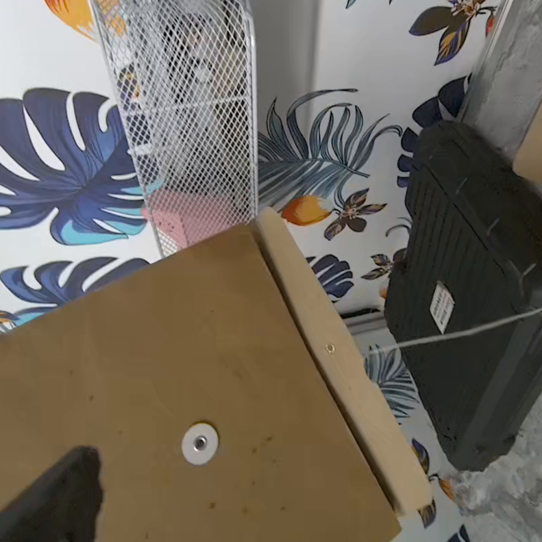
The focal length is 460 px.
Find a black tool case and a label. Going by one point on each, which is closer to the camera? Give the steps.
Black tool case: at (496, 261), depth ~ 46.8 cm
Label: at (441, 301), depth ~ 60.0 cm
Compare the depths: 46.8 < 60.0
Closer to the camera: black tool case
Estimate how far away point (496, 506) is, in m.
0.678
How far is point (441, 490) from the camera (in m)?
0.879
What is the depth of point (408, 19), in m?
0.541
